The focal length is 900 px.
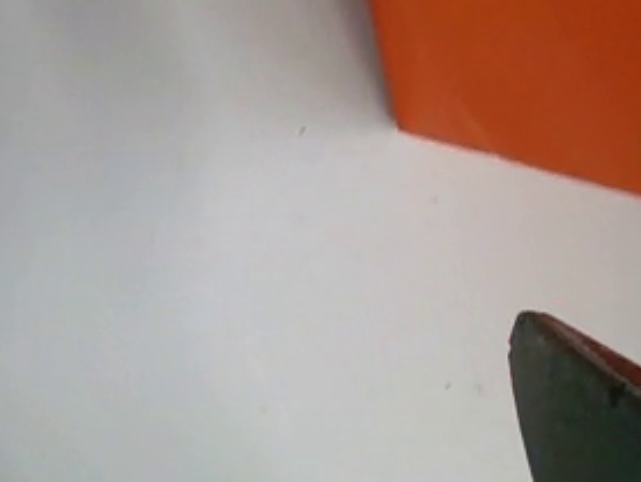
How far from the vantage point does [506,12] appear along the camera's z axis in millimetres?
216

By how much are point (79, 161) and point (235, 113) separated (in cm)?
5.2

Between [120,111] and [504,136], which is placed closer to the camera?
[504,136]

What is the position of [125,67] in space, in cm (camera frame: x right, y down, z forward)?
(-6.1, -5.4, 27.5)

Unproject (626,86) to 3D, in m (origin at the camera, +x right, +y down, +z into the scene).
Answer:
(0.061, -0.031, 0.184)

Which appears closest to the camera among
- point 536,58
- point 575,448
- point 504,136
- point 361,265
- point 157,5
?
point 575,448

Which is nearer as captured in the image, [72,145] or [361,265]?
[72,145]

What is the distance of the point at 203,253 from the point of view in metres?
0.298

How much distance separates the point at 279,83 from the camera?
29.2cm

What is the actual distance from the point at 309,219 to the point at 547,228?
0.308ft

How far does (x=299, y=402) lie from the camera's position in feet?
1.065

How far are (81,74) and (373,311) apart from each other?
131 millimetres

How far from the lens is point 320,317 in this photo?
319 millimetres

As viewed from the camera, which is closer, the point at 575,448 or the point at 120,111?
the point at 575,448

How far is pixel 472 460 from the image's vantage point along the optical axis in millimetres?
356

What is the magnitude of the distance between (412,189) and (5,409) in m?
0.157

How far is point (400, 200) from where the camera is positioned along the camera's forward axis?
0.317 meters

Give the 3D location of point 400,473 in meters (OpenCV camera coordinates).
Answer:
(0.030, 0.089, 0.347)

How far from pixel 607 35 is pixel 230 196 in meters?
0.145

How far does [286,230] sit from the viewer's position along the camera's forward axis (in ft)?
1.004

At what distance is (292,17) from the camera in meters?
0.288

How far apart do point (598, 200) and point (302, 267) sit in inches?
4.63

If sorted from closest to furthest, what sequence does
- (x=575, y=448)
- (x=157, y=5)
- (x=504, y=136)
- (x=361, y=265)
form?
(x=575, y=448)
(x=504, y=136)
(x=157, y=5)
(x=361, y=265)
